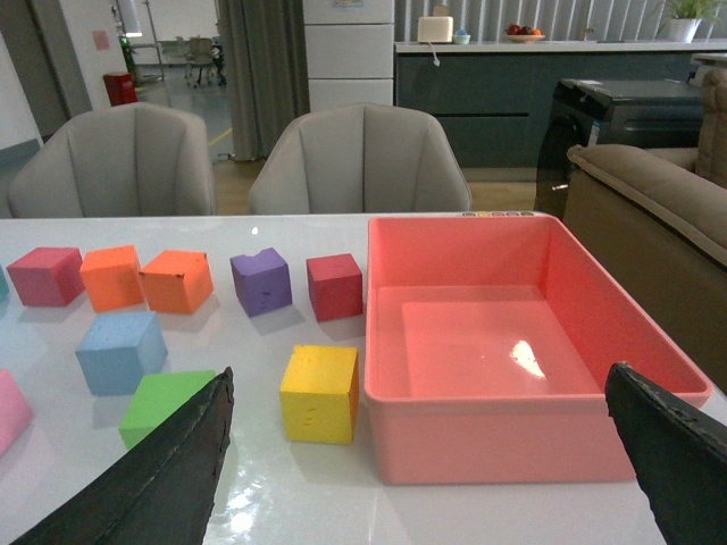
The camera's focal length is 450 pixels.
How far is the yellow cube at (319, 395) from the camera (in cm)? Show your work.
Actual size ≈ 8.4 cm
Endpoints: (319, 346), (319, 441)
Size in the image = 441 − 346 = 95 px
Depth = focal length × actual size ÷ size in the image = 450 × 8.4 ÷ 95 = 39.8 cm
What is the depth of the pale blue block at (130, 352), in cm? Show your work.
Actual size ≈ 8.7 cm
Endpoints: (77, 356), (166, 350)
Size in the image = √((166 − 77)² + (356 − 350)²) = 89 px
Depth = focal length × actual size ÷ size in the image = 450 × 8.7 ÷ 89 = 44.0 cm
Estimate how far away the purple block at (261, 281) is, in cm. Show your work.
Actual size ≈ 7.3 cm
Endpoints: (235, 288), (289, 274)
Size in the image = √((289 − 235)² + (288 − 274)²) = 56 px
Depth = focal length × actual size ÷ size in the image = 450 × 7.3 ÷ 56 = 58.7 cm
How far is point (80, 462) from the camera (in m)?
0.394
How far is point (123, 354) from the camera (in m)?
0.437
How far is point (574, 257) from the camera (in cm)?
52.4
